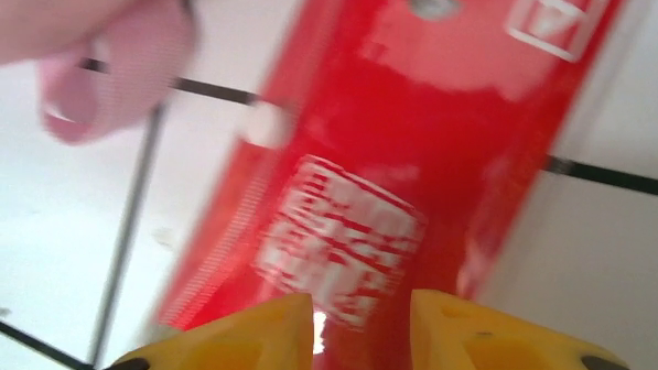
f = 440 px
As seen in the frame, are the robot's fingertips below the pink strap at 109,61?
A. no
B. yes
B
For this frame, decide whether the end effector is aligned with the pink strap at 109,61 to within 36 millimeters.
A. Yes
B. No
B
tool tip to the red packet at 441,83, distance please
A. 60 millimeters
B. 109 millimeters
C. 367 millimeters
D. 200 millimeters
A
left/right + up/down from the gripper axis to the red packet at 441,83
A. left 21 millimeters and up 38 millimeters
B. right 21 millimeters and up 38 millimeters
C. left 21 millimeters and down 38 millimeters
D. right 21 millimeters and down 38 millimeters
B
